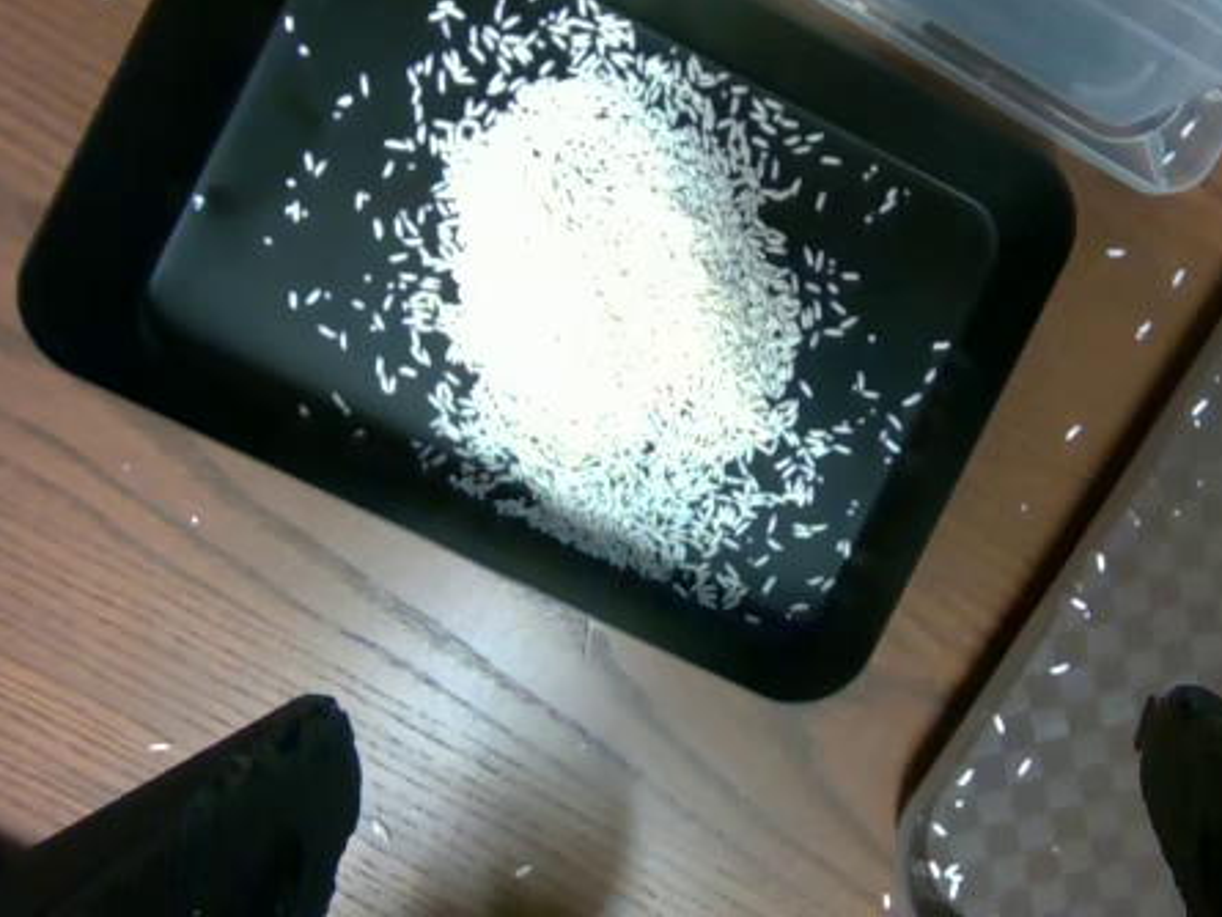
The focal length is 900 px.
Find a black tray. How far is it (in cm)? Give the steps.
Pixel: (160, 317)
Edges: (134, 47), (974, 440)
Size in pixels = √((974 - 134)² + (440 - 47)²) = 927 px
Real size ≈ 27.9 cm
Distance = focal length · real size / size in pixels = 900 · 27.9 / 927 = 27.1 cm
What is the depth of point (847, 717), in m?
0.31
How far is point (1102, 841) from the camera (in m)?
0.32
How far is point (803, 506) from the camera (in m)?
0.31
